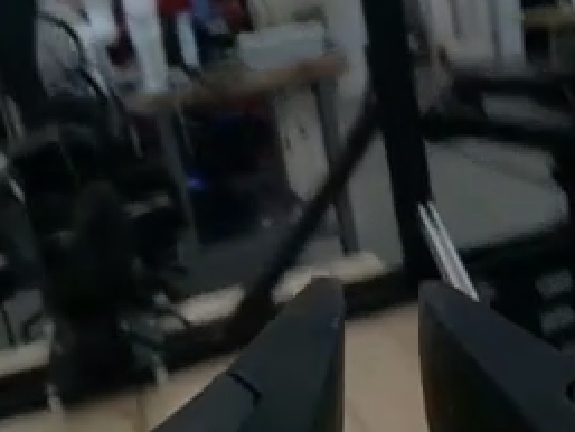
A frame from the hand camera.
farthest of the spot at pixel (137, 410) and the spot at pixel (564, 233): the spot at pixel (564, 233)
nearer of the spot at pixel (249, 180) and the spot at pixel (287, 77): the spot at pixel (287, 77)
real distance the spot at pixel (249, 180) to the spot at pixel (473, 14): 2.16 meters
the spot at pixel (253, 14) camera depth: 3.73 meters
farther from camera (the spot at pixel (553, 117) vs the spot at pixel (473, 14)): the spot at pixel (473, 14)
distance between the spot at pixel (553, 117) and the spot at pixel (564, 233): 0.14 meters
